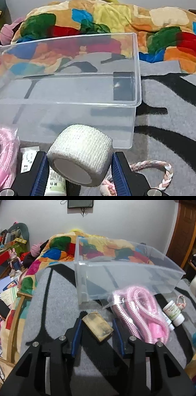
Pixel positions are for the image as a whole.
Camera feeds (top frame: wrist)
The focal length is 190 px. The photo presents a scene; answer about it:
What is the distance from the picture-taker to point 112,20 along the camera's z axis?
0.81m

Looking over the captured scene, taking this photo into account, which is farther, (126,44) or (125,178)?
(126,44)

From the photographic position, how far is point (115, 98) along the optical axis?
0.911ft

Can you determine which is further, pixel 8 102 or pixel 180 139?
pixel 180 139

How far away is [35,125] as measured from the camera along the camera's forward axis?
0.677 feet

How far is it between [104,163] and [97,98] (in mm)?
179

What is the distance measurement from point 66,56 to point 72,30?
481mm

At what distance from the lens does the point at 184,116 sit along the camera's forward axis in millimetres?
235

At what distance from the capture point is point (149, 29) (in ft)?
2.46

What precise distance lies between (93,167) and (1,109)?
14.4 centimetres

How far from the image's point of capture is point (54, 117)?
0.629 ft

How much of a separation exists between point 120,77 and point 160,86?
0.07 metres

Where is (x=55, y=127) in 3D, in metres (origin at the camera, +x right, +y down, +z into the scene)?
(-0.045, 0.031, 0.203)

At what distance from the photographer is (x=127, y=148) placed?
0.691 ft

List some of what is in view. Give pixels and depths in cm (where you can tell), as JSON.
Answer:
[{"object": "clear plastic bin", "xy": [50, 103]}, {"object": "braided ring", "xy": [147, 178]}, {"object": "white bandage roll", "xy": [80, 159], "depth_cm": 10.0}]

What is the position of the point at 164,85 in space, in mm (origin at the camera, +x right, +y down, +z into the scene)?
(104, -20, 286)

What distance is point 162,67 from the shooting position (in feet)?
1.67

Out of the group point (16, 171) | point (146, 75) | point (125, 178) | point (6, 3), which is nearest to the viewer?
point (125, 178)
